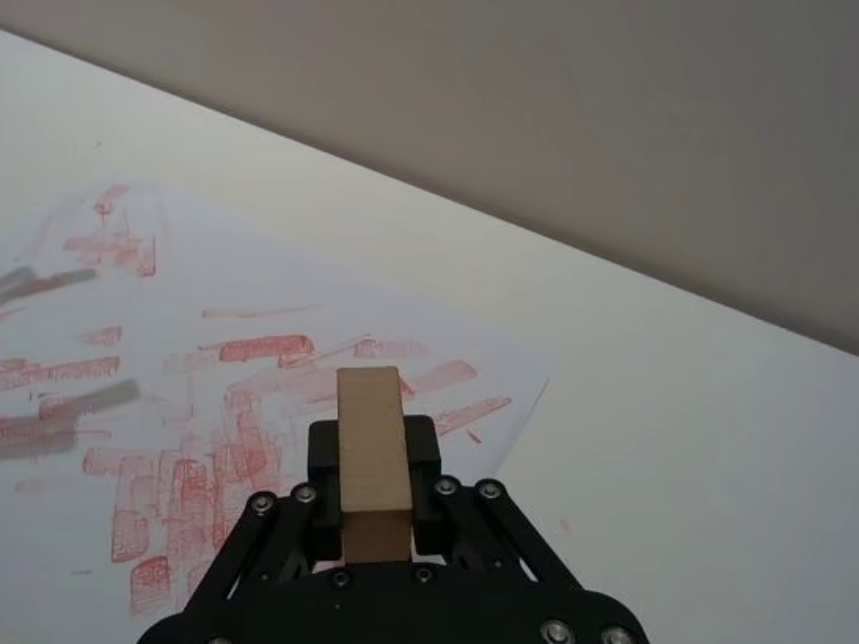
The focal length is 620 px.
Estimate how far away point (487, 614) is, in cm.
10.0
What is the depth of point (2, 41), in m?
0.54
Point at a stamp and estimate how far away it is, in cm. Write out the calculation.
Location: (372, 457)
Endpoints: (338, 466), (407, 463)
Apparent size = √((407 - 338)² + (466 - 463)²) = 69 px
Real size ≈ 1.7 cm
Depth = focal length · real size / apparent size = 620 · 1.7 / 69 = 15.3 cm
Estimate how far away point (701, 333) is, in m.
0.30
